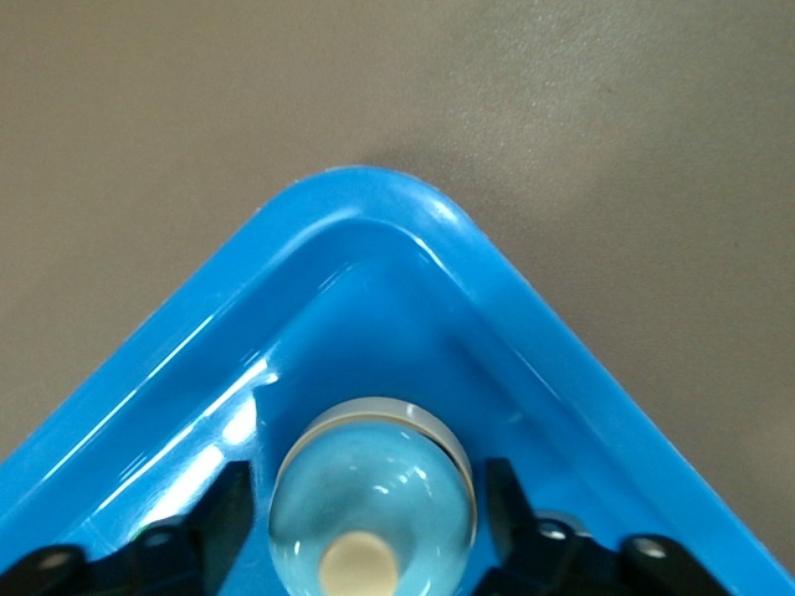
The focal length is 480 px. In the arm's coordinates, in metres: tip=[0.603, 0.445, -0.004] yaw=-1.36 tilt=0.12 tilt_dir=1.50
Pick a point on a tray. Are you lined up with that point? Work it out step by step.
Tray: at (360, 286)
Where the gripper would land: (368, 474)
Error right in the picture ≈ 0.000 m
Error up in the picture ≈ 0.066 m
Picture right, in the arm's axes = (cos(yaw), sin(yaw)) = (cos(-1.36), sin(-1.36)) = (0.209, -0.978)
Picture up, in the arm's axes = (-sin(yaw), cos(yaw)) = (0.978, 0.209)
Move = error right × picture right + error up × picture up = 0.000 × (0.209, -0.978) + 0.066 × (0.978, 0.209) = (0.065, 0.014) m
New position = tip + move = (0.603, 0.445) + (0.065, 0.014) = (0.668, 0.459) m
Distance to move = √(0.065² + 0.014²) = 0.066 m
Lined up (within 0.02 m)? 0.066 ≥ 0.02, so no
